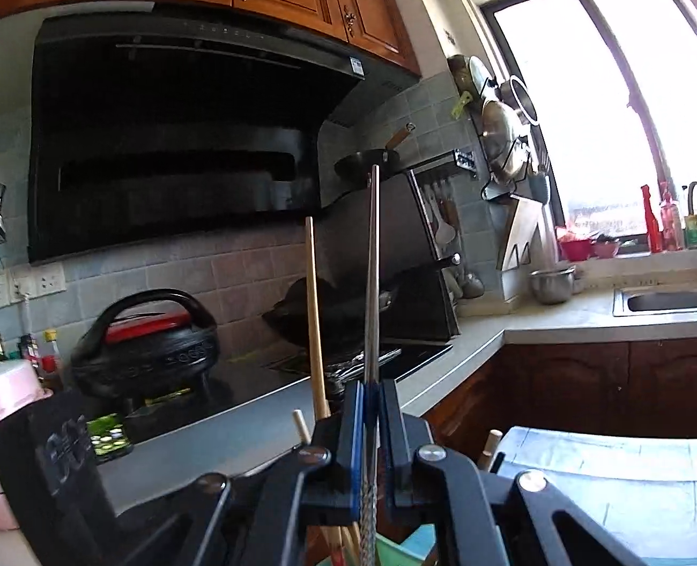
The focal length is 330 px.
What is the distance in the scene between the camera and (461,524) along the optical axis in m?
0.050

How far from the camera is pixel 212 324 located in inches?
22.36

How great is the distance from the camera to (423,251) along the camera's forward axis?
0.837 m

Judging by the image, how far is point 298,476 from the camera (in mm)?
68

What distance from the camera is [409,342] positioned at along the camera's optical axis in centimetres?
88.0

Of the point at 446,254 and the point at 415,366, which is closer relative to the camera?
the point at 415,366

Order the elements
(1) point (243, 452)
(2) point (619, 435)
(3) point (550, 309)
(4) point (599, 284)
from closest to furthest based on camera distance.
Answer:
(1) point (243, 452)
(2) point (619, 435)
(3) point (550, 309)
(4) point (599, 284)

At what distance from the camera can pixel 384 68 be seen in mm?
957

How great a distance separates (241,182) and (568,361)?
3.414 ft

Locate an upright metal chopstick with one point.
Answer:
(371, 310)

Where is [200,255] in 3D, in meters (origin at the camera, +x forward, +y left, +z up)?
(0.870, 0.420, 0.081)

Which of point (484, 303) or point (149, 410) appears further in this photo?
point (484, 303)

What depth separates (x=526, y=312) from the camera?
0.950m

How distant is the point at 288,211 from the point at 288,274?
0.205m

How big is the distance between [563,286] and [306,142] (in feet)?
3.304

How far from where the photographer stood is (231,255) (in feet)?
3.075

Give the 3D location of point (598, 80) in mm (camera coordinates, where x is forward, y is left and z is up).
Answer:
(950, -1099, 953)

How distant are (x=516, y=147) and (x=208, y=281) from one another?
3.471 ft
